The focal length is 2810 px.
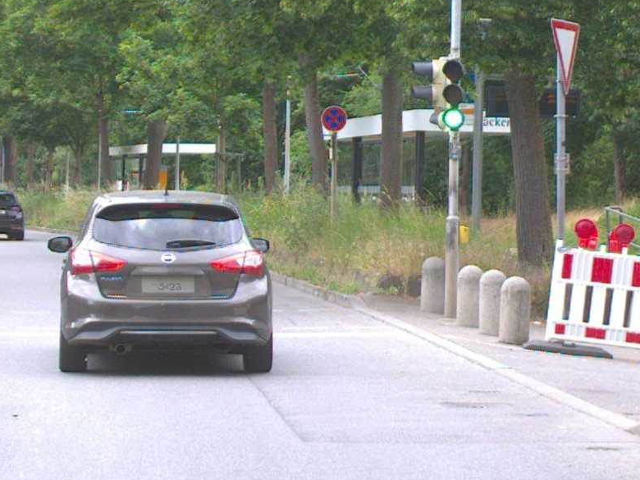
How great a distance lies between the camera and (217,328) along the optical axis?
72.5ft

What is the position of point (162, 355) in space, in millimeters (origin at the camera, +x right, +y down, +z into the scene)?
(-1263, 918, 22421)

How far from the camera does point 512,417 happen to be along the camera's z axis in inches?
748

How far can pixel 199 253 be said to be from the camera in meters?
22.2

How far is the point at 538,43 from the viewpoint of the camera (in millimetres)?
35065

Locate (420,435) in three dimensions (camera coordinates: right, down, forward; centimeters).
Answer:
(62, 119, 1733)

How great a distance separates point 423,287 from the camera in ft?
119

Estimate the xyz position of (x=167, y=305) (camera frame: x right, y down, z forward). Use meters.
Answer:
(-1.19, 0.51, 22.04)

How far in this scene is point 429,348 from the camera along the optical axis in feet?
87.7

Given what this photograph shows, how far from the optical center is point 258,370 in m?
23.5

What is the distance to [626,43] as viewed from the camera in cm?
3486

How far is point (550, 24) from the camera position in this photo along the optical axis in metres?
35.0
